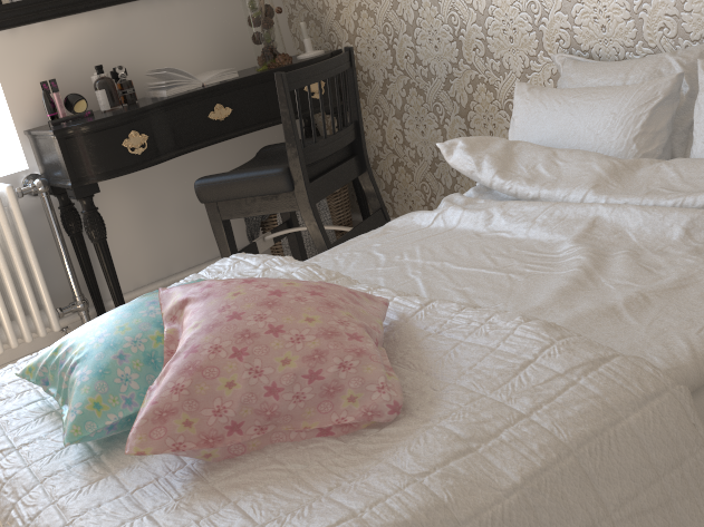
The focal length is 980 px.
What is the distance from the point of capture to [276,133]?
3936mm

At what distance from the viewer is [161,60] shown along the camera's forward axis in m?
3.65

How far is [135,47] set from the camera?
11.8ft

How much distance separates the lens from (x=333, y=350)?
1.31m

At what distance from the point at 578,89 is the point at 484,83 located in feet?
2.36

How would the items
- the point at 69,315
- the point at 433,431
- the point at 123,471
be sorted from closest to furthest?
the point at 433,431 < the point at 123,471 < the point at 69,315

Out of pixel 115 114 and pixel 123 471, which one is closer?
pixel 123 471

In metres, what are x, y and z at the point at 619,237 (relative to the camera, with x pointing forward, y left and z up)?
(1.78, -0.49, 0.05)

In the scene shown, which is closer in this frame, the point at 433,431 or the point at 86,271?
the point at 433,431

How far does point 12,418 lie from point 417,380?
71 centimetres

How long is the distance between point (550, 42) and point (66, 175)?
62.4 inches

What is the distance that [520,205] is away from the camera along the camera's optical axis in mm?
2056

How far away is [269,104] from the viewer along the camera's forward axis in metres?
3.47

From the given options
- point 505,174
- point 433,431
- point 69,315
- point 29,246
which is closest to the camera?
point 433,431

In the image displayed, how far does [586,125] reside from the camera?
2258 millimetres

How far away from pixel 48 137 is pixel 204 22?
32.7 inches

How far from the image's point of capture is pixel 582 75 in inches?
96.7

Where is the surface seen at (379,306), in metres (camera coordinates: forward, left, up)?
(1.52, -0.04, -0.07)

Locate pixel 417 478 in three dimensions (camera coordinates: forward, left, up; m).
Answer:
(1.12, -0.07, -0.24)

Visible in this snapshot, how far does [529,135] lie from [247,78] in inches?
52.3

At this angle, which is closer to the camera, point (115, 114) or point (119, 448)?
point (119, 448)

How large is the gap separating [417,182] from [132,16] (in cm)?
120

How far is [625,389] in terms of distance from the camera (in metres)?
1.18
